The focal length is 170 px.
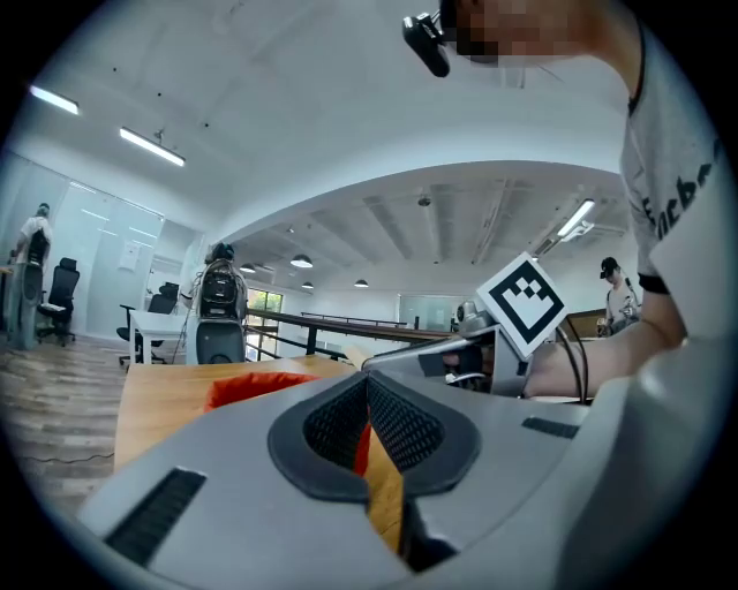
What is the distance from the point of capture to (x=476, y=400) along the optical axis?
6.6 cm

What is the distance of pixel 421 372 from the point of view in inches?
5.43

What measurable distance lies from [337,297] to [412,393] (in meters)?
6.23

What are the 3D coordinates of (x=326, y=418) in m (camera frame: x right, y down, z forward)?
(-0.019, 0.060, 0.068)

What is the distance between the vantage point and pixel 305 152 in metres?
1.77

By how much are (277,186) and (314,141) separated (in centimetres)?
74.5

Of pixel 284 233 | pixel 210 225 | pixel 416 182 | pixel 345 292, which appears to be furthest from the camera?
pixel 345 292

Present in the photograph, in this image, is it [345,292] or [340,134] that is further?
[345,292]

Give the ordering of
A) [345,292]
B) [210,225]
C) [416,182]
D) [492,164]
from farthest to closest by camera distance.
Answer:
[345,292] → [210,225] → [416,182] → [492,164]

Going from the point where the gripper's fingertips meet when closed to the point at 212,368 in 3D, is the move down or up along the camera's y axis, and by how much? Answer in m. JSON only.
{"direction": "down", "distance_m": 0.275}

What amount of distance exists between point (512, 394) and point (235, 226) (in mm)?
3346

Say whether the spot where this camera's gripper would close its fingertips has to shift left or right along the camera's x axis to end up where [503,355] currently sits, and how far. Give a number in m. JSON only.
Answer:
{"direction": "right", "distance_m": 0.091}

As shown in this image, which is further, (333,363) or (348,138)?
(348,138)

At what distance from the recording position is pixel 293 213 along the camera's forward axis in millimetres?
1806

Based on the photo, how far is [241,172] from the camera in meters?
2.52

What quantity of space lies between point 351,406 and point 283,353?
736.3 cm

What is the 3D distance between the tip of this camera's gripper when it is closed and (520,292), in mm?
124

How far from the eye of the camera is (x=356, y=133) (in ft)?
4.69

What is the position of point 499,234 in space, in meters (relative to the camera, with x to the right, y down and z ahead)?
(3.107, -1.303, 3.401)

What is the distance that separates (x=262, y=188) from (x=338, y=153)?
55.59 inches

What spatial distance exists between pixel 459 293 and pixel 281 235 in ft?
18.15

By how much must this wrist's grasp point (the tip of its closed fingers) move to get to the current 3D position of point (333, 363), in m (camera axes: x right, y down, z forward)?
(-0.204, 0.376, 0.841)

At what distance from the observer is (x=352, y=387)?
9.1cm

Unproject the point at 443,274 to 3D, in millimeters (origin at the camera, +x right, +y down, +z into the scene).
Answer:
(2450, -486, 5334)

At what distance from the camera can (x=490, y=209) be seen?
105.90 inches

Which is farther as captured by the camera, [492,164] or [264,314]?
[264,314]

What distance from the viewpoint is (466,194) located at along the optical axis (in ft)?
8.13
